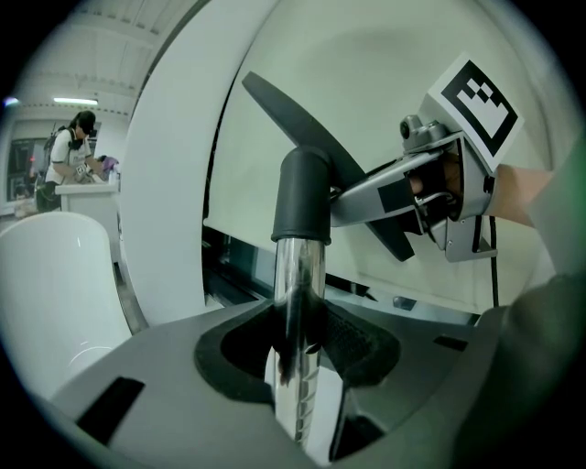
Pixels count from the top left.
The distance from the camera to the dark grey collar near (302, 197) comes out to 9 centimetres.
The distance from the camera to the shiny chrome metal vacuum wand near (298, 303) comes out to 8 centimetres.
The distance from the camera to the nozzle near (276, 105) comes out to 10 centimetres.
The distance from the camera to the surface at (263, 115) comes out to 22 centimetres.
